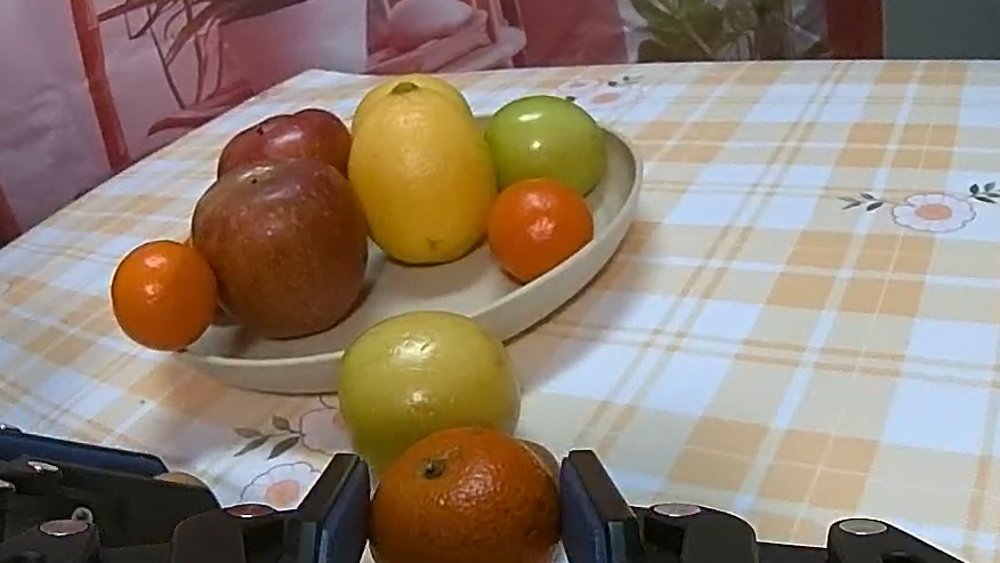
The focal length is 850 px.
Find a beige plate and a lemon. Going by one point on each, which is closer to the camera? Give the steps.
Beige plate: pixel (430, 286), depth ~ 31.3 cm
Lemon: pixel (418, 374), depth ~ 20.4 cm
Compare the depths: 20.4 < 31.3
Answer: lemon
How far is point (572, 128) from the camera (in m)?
0.325
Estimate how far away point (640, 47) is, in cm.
89.5
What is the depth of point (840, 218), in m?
0.285
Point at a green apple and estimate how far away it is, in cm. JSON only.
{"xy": [538, 137], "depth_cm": 32.3}
